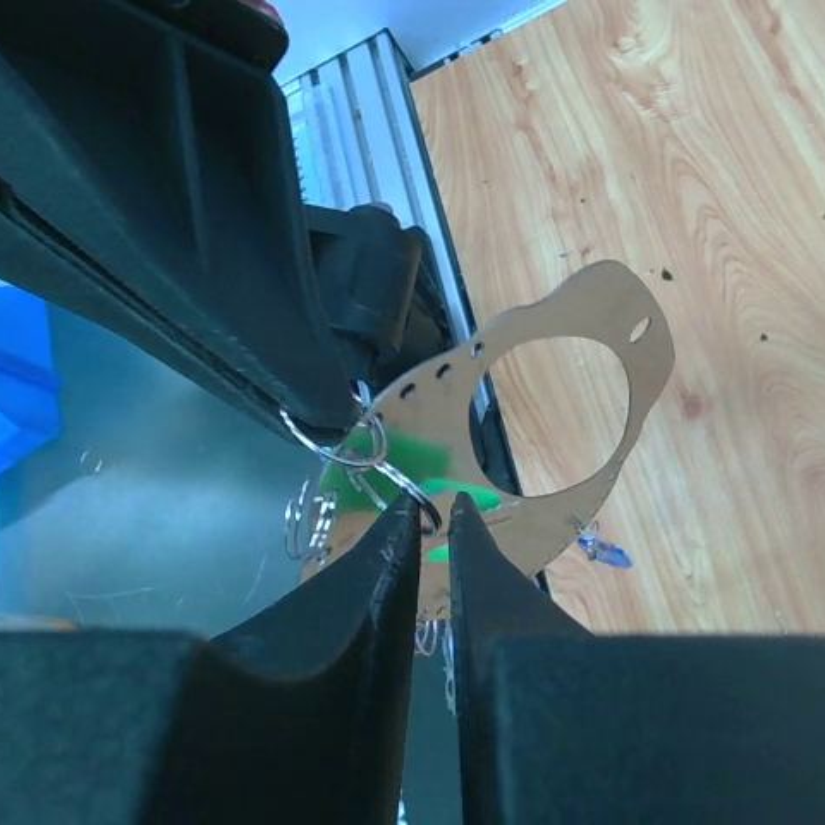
lateral correction for the blue-headed key at (604, 556) - right by 8.8cm
TCP approach distance the blue-headed key at (604, 556) - 13.4cm
